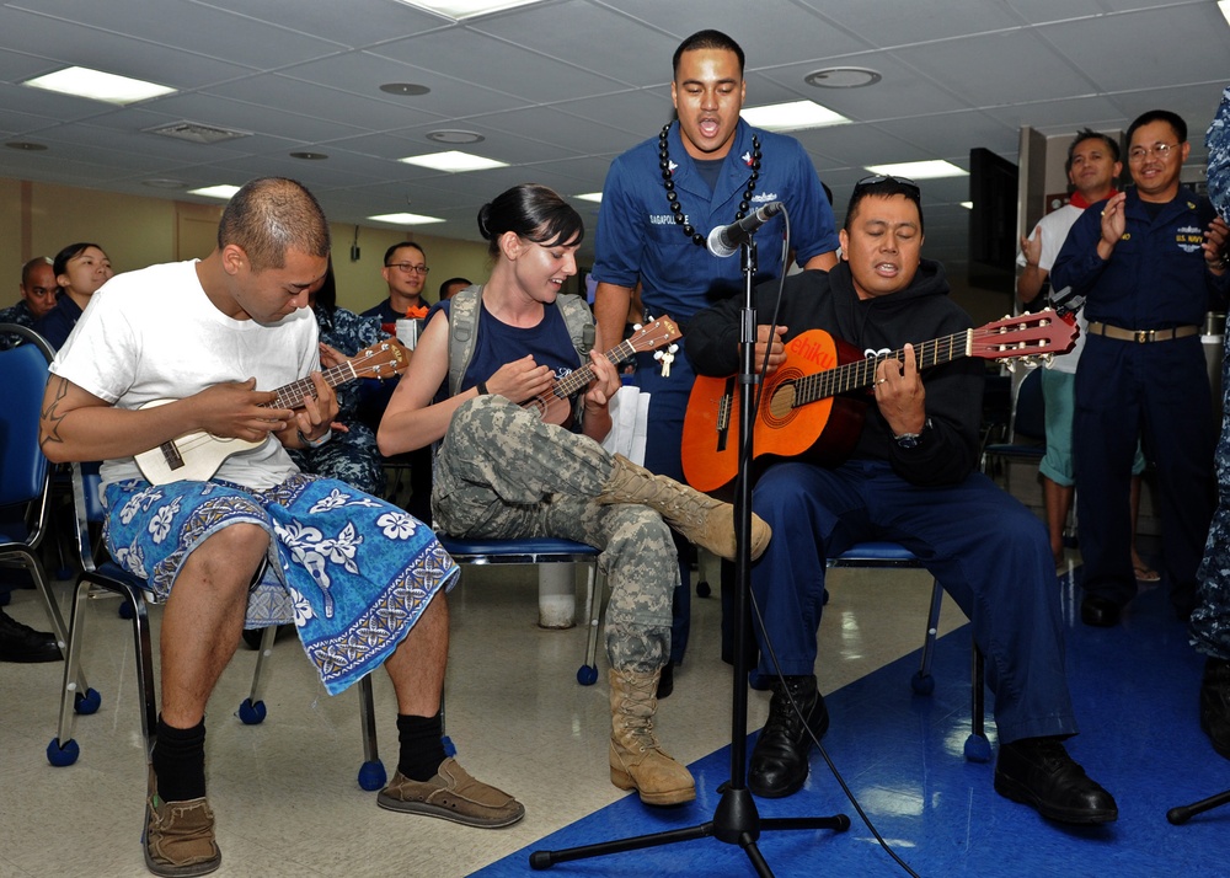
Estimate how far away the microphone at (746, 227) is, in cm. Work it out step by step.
Opposite edges: (714, 255), (777, 201)
Real span parallel to the image plane: about 13.7 cm
Span in pixels = sqrt((777 - 714)^2 + (255 - 201)^2) = 83 px
Focal length: about 1040 px
Distance from the camera = focal length * real span / span in pixels = 1040 * 13.7 / 83 = 171.7 cm
